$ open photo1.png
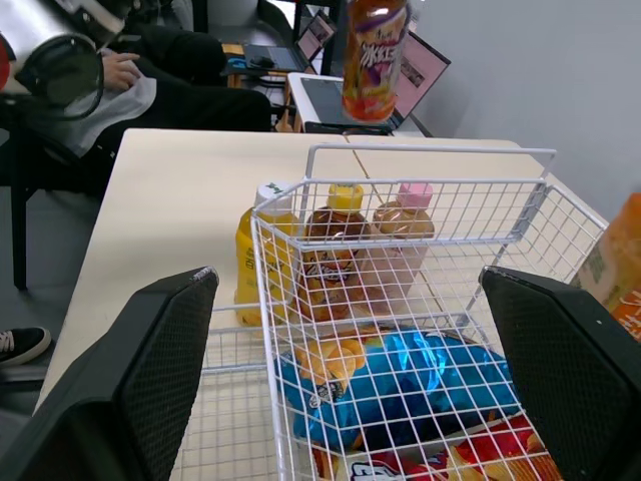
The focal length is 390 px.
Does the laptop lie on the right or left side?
right

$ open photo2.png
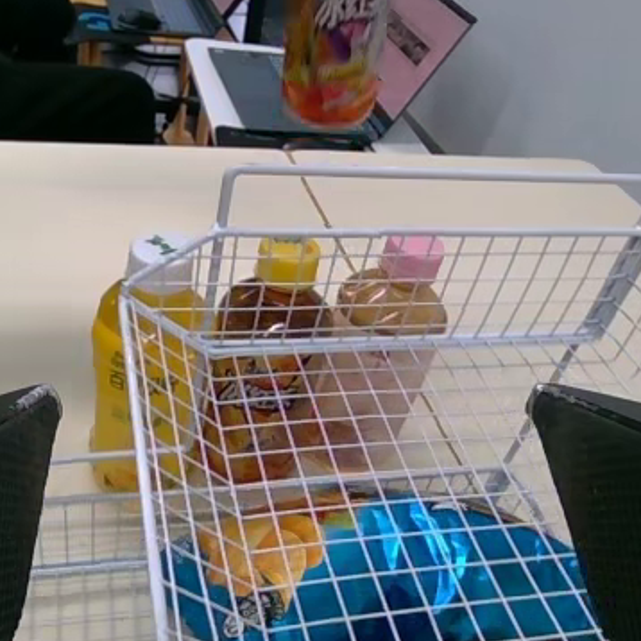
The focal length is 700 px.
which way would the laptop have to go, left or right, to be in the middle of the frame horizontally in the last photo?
left

